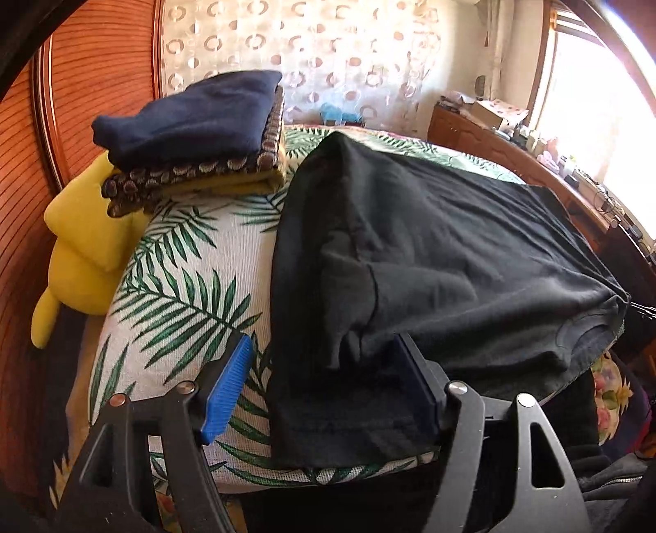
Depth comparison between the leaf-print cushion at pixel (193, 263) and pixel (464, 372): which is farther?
The leaf-print cushion at pixel (193, 263)

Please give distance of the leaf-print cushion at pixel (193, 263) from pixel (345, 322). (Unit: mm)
110 millimeters

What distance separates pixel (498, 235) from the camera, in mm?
214 millimeters

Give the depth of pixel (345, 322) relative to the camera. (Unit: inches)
4.5 inches

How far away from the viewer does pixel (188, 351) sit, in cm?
11.6 centimeters

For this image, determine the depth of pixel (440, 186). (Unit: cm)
25.5 centimeters

